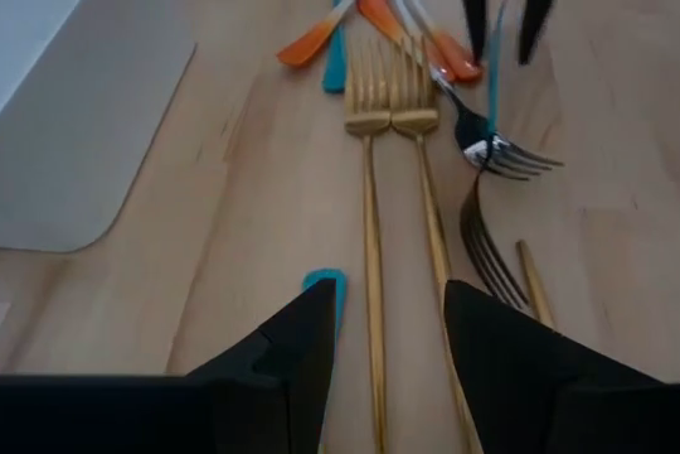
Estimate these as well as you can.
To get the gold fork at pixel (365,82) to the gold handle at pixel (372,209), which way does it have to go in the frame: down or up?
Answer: Down
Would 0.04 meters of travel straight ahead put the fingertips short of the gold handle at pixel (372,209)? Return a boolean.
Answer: True
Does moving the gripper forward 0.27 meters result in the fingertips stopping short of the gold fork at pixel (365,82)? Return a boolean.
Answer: False
